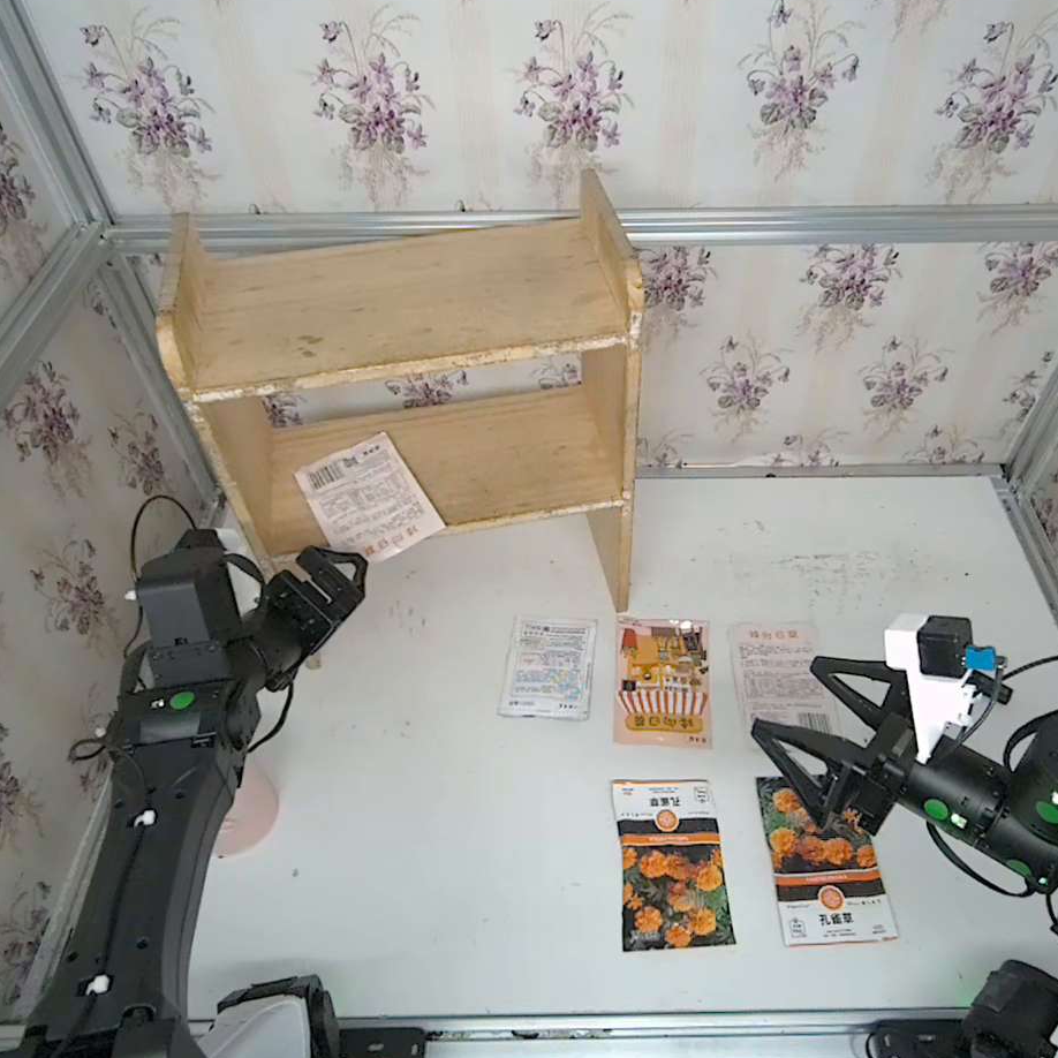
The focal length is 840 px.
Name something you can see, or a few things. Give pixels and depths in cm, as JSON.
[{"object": "white printed seed packet", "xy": [551, 660], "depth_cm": 102.2}, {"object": "orange marigold seed packet", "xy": [674, 891], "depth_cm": 84.6}]
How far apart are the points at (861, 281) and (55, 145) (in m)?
0.912
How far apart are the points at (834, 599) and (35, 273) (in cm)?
98.1
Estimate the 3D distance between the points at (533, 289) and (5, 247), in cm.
52.8
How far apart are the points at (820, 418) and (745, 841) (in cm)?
61.9
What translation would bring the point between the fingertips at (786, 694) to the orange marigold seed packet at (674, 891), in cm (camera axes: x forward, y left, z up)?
22.2, 6.1, -23.5
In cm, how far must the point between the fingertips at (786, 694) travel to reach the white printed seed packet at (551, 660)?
44.3
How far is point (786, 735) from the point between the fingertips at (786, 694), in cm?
6.0
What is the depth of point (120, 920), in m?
0.439
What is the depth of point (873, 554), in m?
1.137
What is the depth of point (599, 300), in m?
0.782
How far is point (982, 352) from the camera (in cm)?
113.4
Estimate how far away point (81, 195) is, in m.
0.908
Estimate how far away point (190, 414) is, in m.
0.712
